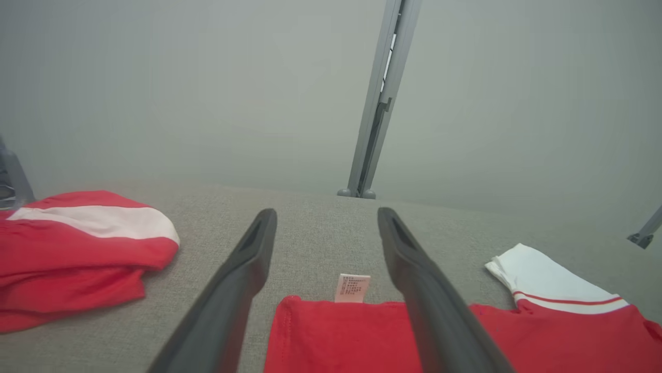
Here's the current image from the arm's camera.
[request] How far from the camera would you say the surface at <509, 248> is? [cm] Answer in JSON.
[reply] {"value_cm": 36.2}
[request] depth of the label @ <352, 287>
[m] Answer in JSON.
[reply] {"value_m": 0.226}
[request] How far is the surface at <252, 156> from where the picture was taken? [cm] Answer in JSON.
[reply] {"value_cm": 68.3}
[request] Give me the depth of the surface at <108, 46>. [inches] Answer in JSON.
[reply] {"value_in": 21.5}
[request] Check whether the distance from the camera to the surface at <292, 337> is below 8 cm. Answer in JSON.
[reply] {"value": false}
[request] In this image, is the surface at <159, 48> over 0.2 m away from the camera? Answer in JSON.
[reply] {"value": true}
